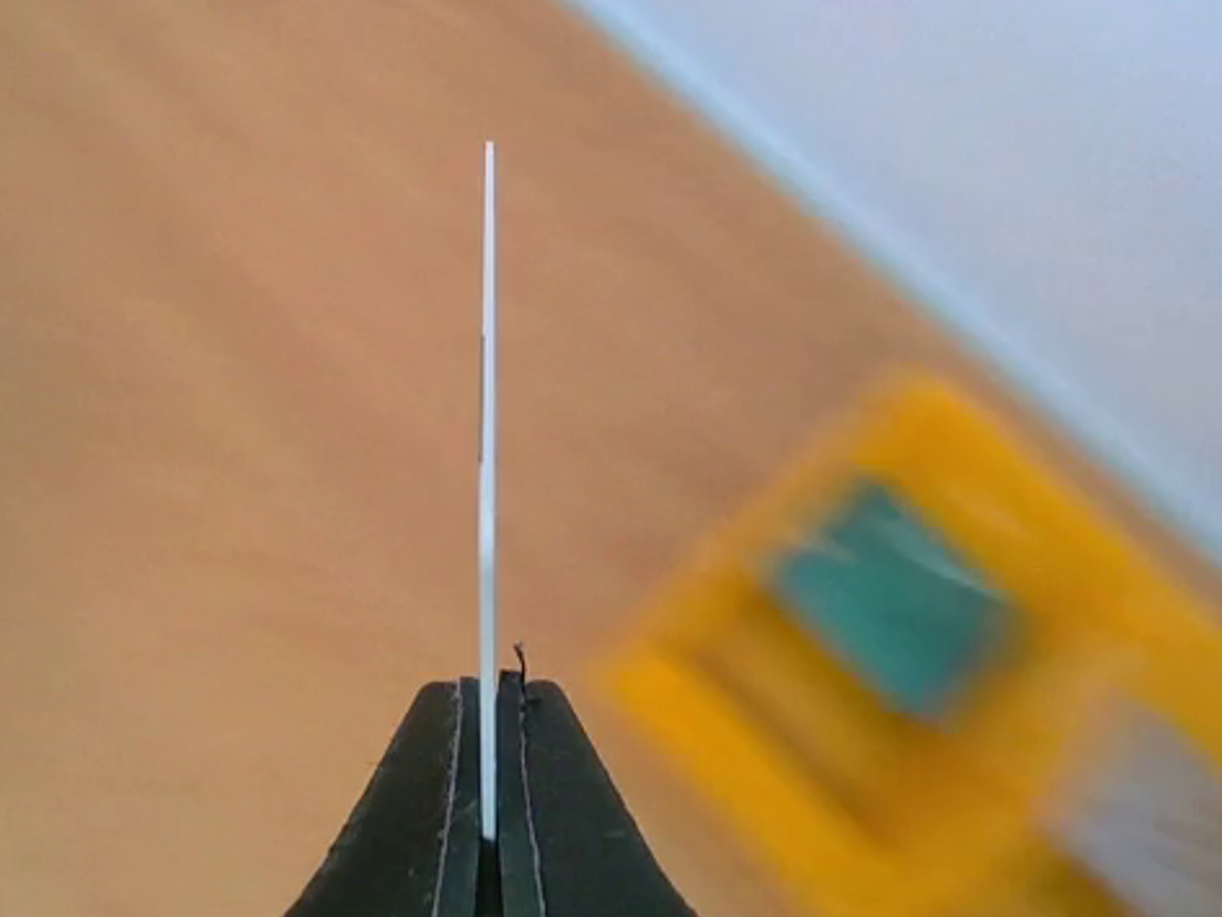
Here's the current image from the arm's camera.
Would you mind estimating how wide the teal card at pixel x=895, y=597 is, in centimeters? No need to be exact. 9 centimeters.
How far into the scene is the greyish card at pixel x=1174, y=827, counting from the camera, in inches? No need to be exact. 15 inches.
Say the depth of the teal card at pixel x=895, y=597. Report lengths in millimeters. 415 millimeters.
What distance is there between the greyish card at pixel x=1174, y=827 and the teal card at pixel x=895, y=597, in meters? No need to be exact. 0.13 meters.
